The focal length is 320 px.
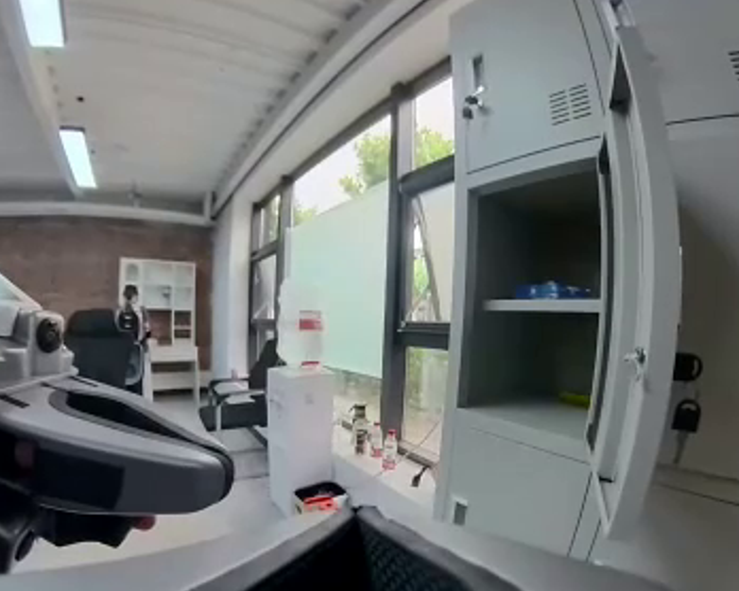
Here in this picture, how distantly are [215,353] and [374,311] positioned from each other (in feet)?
9.991

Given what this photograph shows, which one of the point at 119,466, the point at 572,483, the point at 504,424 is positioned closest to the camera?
the point at 119,466

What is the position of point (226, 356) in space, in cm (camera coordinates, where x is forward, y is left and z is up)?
(367.2, 176.4, -71.1)

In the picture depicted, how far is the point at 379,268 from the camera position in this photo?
6.621 feet

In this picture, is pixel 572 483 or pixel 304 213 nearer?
pixel 572 483

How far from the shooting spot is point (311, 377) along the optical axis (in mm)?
1575

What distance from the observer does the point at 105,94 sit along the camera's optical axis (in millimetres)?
1897

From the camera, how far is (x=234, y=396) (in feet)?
6.423

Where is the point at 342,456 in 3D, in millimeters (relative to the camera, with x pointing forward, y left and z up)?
(1587, 143, -865)

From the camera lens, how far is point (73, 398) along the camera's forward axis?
115 millimetres

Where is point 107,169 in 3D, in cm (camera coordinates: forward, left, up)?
(300.2, 294.6, 155.2)

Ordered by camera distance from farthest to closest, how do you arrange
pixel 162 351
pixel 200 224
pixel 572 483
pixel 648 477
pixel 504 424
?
pixel 200 224 > pixel 162 351 > pixel 504 424 > pixel 572 483 > pixel 648 477

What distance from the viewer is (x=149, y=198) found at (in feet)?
12.799

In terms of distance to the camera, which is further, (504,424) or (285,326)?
(285,326)

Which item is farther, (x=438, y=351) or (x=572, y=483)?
(x=438, y=351)

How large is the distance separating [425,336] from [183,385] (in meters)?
3.824

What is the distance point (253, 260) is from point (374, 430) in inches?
112.13

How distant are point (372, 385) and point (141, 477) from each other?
6.542ft

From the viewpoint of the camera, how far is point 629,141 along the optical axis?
27.8 cm

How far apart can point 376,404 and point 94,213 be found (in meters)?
4.354

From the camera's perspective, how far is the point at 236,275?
374.2cm

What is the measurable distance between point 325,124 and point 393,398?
2038mm

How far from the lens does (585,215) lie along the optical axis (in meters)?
0.684
